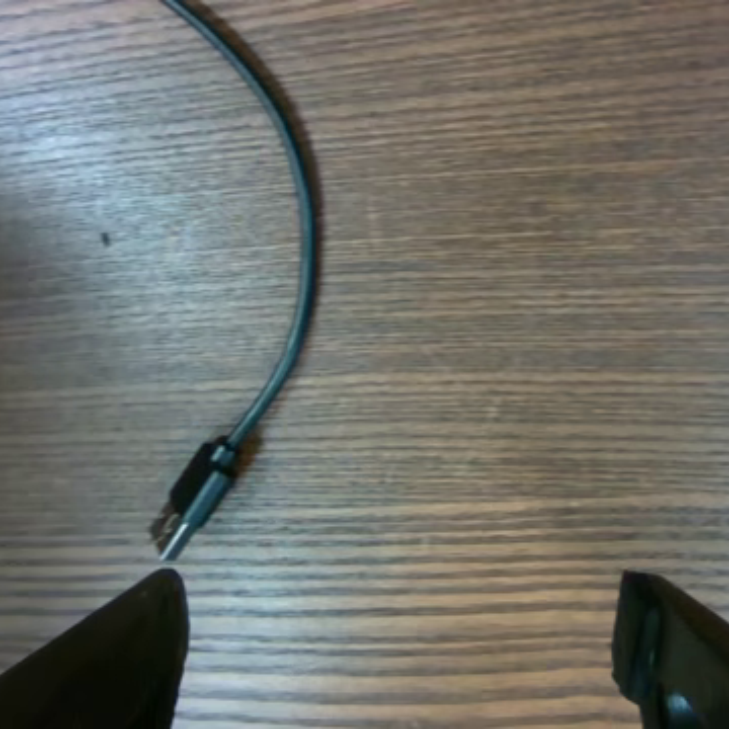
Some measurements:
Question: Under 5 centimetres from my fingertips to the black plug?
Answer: nope

